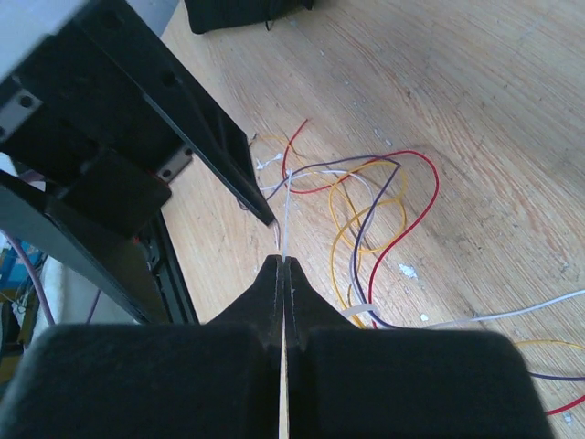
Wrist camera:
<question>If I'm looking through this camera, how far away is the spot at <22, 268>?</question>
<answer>88.0 cm.</answer>
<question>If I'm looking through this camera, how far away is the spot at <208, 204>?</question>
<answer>45.7 cm.</answer>
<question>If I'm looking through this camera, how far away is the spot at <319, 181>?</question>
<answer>34.2 cm.</answer>
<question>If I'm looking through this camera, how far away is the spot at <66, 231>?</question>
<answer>16.7 cm.</answer>
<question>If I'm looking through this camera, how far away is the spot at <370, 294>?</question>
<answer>29.0 cm.</answer>
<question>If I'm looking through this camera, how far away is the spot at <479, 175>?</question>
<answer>24.8 cm.</answer>
